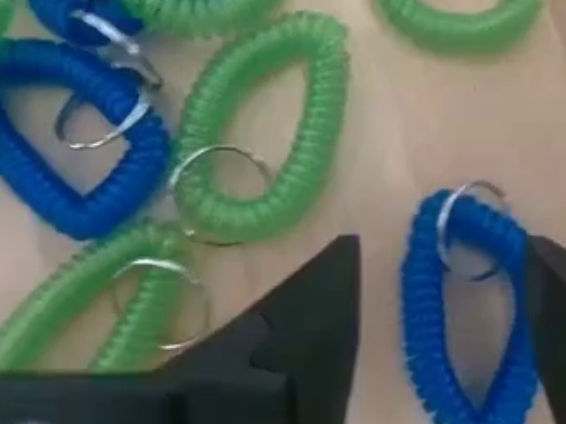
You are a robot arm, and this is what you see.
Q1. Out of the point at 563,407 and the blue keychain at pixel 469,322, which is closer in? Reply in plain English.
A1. Out of the point at 563,407 and the blue keychain at pixel 469,322, closest to the camera is the point at 563,407.

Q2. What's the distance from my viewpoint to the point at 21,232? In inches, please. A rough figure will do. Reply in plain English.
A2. The distance from the camera to the point at 21,232 is 6 inches.

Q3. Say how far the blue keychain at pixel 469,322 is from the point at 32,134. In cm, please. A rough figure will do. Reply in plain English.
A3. The distance separating the blue keychain at pixel 469,322 and the point at 32,134 is roughly 12 centimeters.

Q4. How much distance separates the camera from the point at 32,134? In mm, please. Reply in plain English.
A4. Seen from the camera, the point at 32,134 lies at a depth of 148 millimeters.

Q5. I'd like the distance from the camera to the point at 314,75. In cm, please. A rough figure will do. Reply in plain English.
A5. Measured from the camera, the point at 314,75 is 14 centimeters away.

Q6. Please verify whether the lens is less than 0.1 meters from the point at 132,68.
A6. No

